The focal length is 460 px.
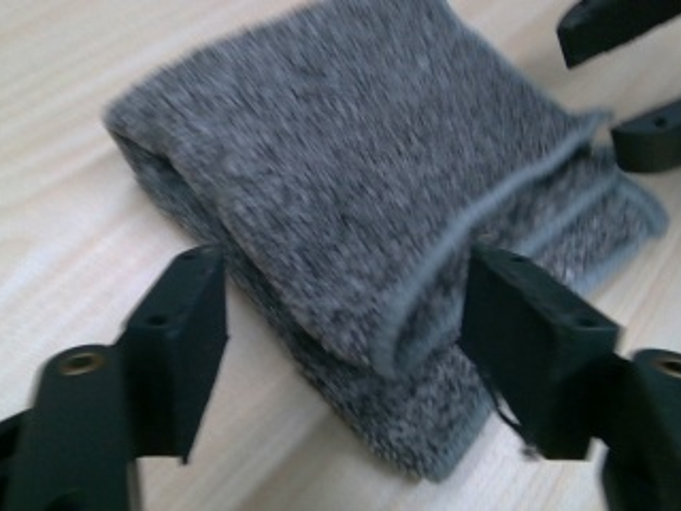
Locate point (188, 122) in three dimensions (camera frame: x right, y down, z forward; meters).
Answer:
(-0.047, -0.041, 0.140)

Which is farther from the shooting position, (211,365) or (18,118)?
(18,118)

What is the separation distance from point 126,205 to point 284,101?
64 mm

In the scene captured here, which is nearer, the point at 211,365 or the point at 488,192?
the point at 211,365

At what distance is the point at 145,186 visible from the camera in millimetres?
152

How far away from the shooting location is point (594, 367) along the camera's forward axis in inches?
2.81

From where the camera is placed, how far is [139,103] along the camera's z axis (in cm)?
14.2

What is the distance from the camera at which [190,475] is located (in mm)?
120

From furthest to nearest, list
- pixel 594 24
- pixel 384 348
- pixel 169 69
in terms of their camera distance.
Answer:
pixel 594 24 > pixel 169 69 > pixel 384 348

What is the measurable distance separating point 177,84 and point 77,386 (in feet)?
0.371

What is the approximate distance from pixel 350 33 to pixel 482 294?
122mm

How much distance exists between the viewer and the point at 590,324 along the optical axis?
7.2 centimetres

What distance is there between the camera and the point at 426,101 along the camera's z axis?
0.170m

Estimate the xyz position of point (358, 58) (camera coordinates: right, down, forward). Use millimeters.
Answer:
(6, -72, 169)

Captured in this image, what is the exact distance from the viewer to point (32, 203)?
147mm

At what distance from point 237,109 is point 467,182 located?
0.079 metres

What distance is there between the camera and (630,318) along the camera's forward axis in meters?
0.167
